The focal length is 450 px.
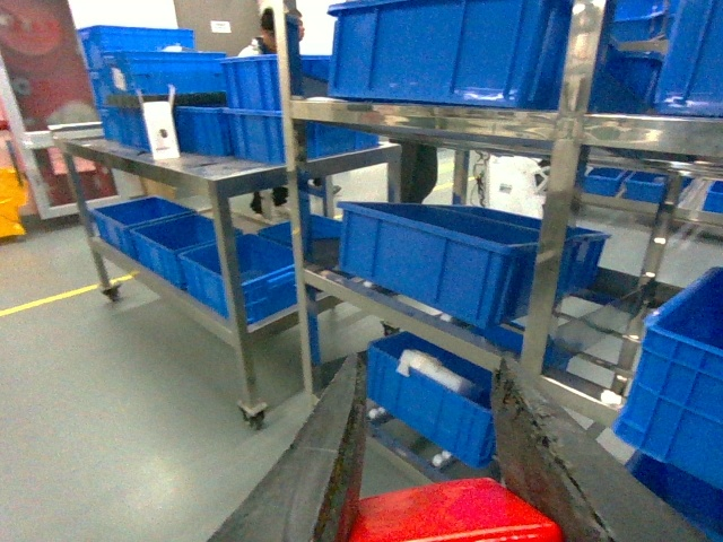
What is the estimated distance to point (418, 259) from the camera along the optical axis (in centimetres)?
98.1

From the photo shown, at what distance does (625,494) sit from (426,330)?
0.87 m

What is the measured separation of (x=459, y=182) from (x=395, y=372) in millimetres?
735

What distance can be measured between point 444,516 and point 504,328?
3.235 feet

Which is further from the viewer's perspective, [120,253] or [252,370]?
[120,253]

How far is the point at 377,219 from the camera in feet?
3.42

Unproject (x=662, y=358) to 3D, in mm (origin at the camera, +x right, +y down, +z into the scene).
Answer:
(351, 93, 540)

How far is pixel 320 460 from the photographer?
0.223 ft

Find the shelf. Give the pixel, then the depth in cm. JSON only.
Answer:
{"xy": [565, 216], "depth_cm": 66.5}

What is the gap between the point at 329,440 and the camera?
0.07 m

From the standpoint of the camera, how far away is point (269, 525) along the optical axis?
0.199 feet

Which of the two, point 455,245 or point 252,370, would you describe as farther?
point 252,370

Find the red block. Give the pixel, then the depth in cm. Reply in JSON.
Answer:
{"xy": [446, 513], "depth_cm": 7.3}

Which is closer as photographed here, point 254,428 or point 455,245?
point 455,245

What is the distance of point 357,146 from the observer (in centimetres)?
167.1

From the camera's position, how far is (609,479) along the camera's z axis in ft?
0.21

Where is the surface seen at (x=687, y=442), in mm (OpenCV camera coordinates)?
(382, 193, 542)

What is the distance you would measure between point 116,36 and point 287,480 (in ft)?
7.69

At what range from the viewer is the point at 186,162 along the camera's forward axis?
155.4cm
